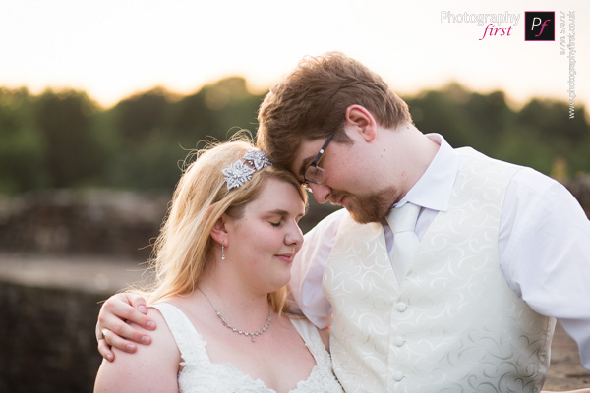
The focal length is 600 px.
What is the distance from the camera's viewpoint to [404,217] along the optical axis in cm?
242

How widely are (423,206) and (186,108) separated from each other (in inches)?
1718

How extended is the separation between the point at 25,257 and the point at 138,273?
428 centimetres

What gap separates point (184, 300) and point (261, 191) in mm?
606

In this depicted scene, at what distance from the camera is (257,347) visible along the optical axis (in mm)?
2668

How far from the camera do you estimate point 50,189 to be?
38.8 m

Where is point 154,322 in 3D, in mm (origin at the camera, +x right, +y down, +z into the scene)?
(-576, 519, 2445)

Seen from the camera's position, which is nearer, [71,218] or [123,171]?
[71,218]

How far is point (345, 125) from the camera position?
243 cm

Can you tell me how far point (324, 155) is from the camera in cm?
245

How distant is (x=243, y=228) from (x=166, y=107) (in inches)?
1757

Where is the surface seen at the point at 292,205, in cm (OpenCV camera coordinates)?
(-1, 4, 270)

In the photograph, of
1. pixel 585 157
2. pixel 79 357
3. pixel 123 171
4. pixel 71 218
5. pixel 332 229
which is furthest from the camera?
pixel 123 171

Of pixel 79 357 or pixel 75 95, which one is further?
pixel 75 95

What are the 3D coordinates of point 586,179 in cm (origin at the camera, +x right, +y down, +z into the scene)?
(306, -18, 624)

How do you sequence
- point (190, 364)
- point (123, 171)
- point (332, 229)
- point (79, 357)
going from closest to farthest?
point (190, 364) → point (332, 229) → point (79, 357) → point (123, 171)

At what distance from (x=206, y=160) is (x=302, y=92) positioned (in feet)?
2.12

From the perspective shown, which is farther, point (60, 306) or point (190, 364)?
point (60, 306)

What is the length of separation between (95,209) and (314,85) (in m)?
11.4

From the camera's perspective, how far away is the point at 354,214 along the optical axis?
8.32ft

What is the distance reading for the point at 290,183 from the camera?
2.71 meters

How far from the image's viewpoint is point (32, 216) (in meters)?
14.0

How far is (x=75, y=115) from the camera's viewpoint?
133ft
